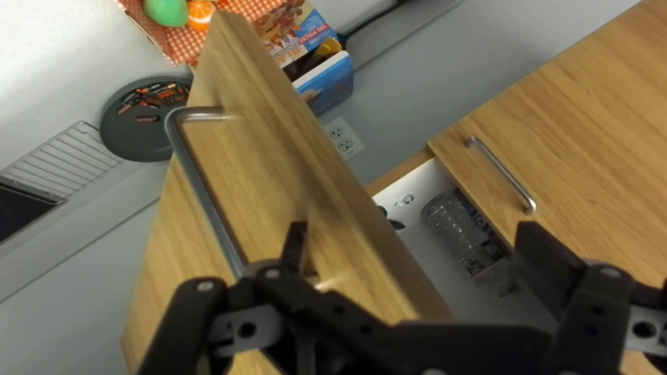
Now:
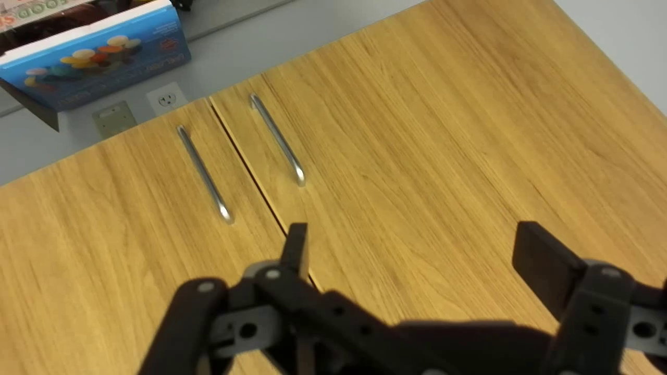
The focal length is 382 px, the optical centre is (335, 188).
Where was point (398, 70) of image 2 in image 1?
[607, 90]
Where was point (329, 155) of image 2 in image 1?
[550, 184]
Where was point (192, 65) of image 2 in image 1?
[355, 98]
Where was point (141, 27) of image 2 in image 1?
[325, 78]
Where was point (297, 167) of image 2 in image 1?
[529, 198]
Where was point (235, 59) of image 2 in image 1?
[390, 86]
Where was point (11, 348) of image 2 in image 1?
hidden
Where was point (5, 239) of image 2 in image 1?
hidden
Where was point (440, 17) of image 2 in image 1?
[644, 27]
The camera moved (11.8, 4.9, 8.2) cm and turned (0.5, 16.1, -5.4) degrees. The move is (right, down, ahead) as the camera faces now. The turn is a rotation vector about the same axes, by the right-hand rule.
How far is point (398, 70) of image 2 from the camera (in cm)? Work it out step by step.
Same point in image 1: (607, 90)
Lens distortion: small
Corrected for the turn = (607, 90) rotated by (-0.5, -16.1, 5.4) degrees = (475, 125)
Shift in x = 475 − 398 = 77 px
Pixels from centre = 475 − 335 = 140 px
Depth = (focal length × move right − pixels from centre × move ahead) ÷ shift = (382 × 11.8 − 140 × 8.2) ÷ 77 = (4507.6 − 1148) ÷ 77 = 3359.6 ÷ 77 = 43.6 cm
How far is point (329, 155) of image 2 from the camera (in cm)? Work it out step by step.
Same point in image 1: (550, 184)
Lens distortion: small
Corrected for the turn = (550, 184) rotated by (-0.5, -16.1, 5.4) degrees = (425, 201)
Shift in x = 425 − 329 = 96 px
Pixels from centre = 425 − 335 = 90 px
Depth = (focal length × move right − pixels from centre × move ahead) ÷ shift = (382 × 11.8 − 90 × 8.2) ÷ 96 = (4507.6 − 738) ÷ 96 = 3769.6 ÷ 96 = 39.3 cm
